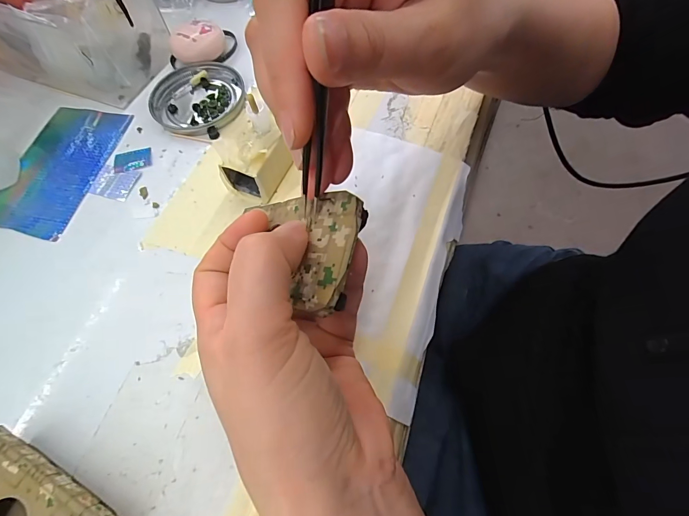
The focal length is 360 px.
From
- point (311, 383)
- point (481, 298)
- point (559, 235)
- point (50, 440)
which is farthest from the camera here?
point (559, 235)

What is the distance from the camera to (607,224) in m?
1.057

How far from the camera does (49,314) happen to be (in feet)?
0.758

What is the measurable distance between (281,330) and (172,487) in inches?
5.63

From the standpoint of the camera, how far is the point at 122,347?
21.9 cm

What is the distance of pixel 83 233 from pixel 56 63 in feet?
0.506

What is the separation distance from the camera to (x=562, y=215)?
109.7 cm

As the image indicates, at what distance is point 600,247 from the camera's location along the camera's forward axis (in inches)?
41.30

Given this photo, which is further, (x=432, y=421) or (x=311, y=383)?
(x=432, y=421)

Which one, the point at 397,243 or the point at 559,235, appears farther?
the point at 559,235

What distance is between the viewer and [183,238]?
250 millimetres

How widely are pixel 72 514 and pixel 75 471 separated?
36 millimetres

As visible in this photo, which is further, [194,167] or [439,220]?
[194,167]

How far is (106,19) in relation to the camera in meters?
0.274

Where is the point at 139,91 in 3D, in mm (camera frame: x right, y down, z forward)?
(-183, -148, 318)

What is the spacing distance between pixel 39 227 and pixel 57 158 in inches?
2.58

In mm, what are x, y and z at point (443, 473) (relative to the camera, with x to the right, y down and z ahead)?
(86, 186, 307)

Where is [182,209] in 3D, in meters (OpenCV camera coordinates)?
(-0.119, -0.035, 0.262)

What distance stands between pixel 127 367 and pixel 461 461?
27.3 centimetres

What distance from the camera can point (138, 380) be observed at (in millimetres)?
210

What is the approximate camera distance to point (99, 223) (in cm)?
26.0

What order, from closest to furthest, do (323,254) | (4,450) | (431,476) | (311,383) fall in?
(311,383) < (323,254) < (4,450) < (431,476)

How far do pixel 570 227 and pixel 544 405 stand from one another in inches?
39.78
